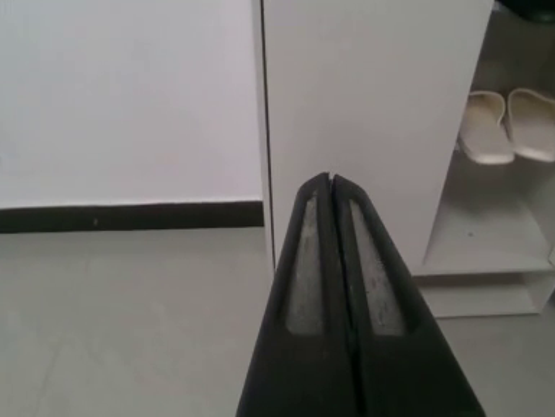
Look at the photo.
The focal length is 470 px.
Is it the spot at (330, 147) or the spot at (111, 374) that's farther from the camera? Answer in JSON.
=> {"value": "spot at (111, 374)"}
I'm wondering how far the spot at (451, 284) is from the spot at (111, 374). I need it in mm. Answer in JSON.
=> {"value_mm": 597}
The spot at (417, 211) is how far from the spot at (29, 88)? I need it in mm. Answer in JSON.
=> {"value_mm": 643}
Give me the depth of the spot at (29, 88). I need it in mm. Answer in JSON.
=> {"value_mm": 785}
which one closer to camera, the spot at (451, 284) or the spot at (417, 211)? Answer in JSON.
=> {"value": "spot at (417, 211)"}
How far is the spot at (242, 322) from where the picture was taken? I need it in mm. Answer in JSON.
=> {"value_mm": 823}
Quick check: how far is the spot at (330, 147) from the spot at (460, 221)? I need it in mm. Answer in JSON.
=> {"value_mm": 365}
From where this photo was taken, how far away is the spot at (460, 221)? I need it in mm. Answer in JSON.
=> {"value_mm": 803}
